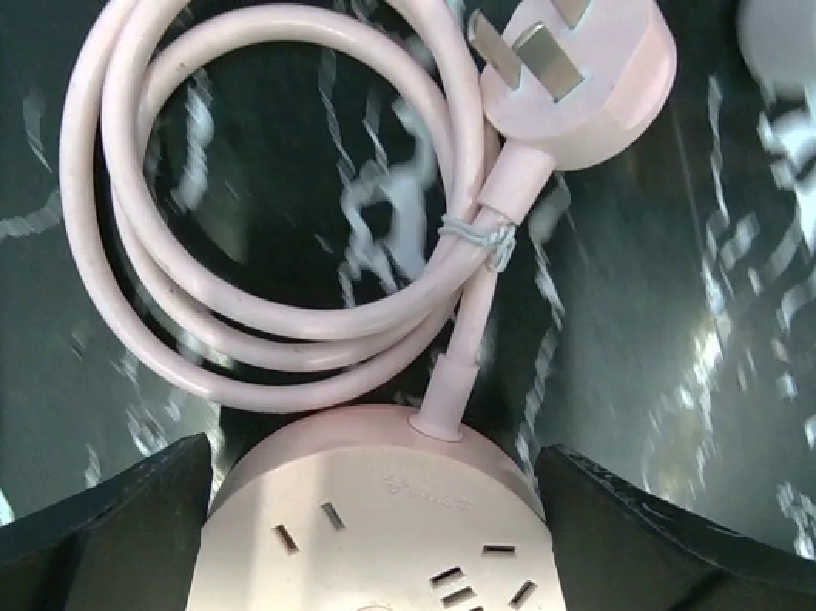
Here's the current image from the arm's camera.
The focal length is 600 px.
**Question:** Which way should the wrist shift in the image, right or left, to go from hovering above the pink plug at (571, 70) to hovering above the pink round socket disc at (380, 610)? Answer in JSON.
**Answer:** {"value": "left"}

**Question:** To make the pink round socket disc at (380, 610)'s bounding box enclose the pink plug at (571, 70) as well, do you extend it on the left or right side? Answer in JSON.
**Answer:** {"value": "right"}

